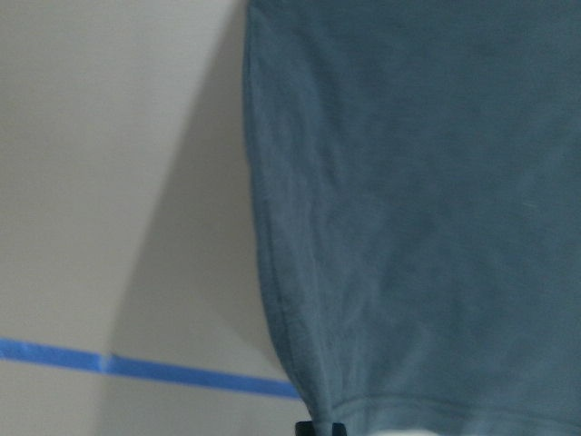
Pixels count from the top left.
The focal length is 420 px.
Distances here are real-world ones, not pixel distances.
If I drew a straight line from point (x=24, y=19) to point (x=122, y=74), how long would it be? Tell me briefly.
Straight-line distance, point (x=24, y=19) to point (x=122, y=74): 4.5 cm.
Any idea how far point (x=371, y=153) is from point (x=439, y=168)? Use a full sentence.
distance from point (x=371, y=153) to point (x=439, y=168) is roughly 4.8 cm
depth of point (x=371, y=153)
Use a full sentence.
The distance between the camera and point (x=371, y=153) comes out to 24.2 cm.
